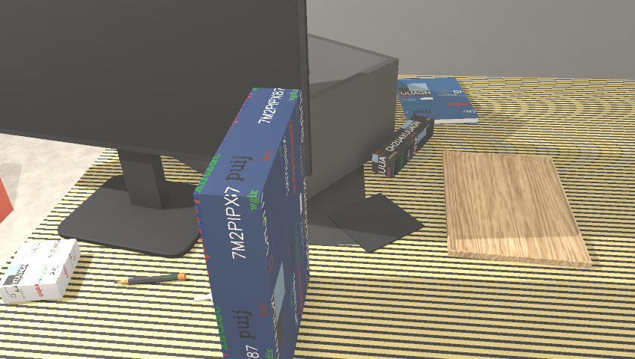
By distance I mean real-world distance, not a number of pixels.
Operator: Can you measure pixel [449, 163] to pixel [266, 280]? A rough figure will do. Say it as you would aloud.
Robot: Fifty-eight centimetres.
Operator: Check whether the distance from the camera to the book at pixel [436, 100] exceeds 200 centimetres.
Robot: No.
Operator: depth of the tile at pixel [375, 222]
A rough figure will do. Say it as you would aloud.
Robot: Eighty-one centimetres.
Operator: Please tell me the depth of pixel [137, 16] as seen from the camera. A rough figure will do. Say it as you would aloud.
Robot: Sixty-five centimetres.
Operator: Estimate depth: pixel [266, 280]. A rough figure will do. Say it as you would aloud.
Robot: Forty-five centimetres.
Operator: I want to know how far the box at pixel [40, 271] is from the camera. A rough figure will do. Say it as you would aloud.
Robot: Seventy centimetres.
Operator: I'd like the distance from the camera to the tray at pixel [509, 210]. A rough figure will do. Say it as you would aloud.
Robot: Eighty-two centimetres.
